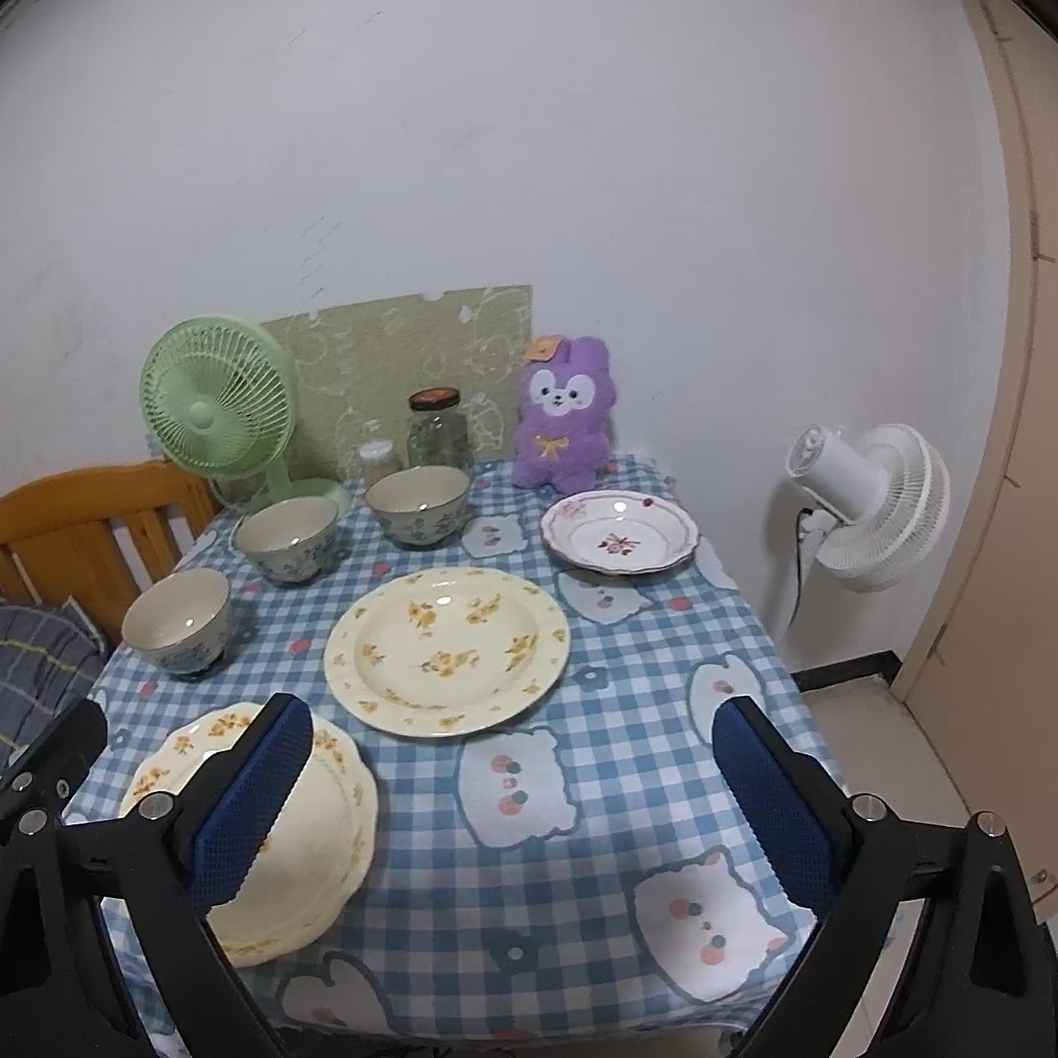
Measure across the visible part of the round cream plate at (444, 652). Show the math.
Actual size: about 20.5 cm
Edge pixels: (324, 659), (569, 645)
Apparent size = sqrt((569 - 324)^2 + (659 - 645)^2) = 245 px
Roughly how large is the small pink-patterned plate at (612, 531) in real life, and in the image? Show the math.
Actual size: about 17.5 cm
Edge pixels: (542, 532), (698, 532)
Apparent size = 698 - 542 = 156 px
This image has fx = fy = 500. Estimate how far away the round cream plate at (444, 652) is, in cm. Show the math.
Depth = focal length * actual size / apparent size = 500 * 20.5 / 245 = 41.8 cm
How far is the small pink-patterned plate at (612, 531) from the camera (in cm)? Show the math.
Depth = focal length * actual size / apparent size = 500 * 17.5 / 156 = 56.1 cm
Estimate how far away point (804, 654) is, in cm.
112.7
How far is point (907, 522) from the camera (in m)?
0.552
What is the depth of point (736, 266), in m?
0.622
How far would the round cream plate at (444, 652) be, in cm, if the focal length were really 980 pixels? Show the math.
Depth = focal length * actual size / apparent size = 980 * 20.5 / 245 = 82.0 cm
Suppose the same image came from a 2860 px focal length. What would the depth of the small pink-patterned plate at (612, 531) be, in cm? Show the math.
Depth = focal length * actual size / apparent size = 2860 * 17.5 / 156 = 320.8 cm
